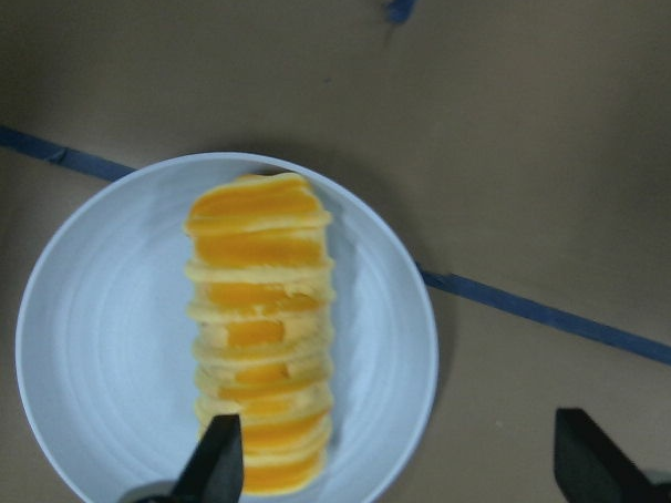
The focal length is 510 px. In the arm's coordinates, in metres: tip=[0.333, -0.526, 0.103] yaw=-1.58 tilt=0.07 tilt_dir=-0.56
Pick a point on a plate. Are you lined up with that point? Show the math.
Plate: pixel (106, 334)
Spot straight below the gripper: (374, 341)
Offset right in the picture ≈ -0.137 m
Offset up in the picture ≈ 0.008 m
Picture right, in the arm's axes = (cos(yaw), sin(yaw)) = (cos(-1.58), sin(-1.58)) = (-0.009, -1.000)
Picture up, in the arm's axes = (-sin(yaw), cos(yaw)) = (1.000, -0.009)
Move = offset right × picture right + offset up × picture up = -0.137 × (-0.009, -1.000) + 0.008 × (1.000, -0.009) = (0.009, 0.137) m
New position = tip + move = (0.333, -0.526) + (0.009, 0.137) = (0.342, -0.389) m
Length of the move = √(0.009² + 0.137²) = 0.137 m
Lined up (within 0.02 m)? 0.137 ≥ 0.02, so no
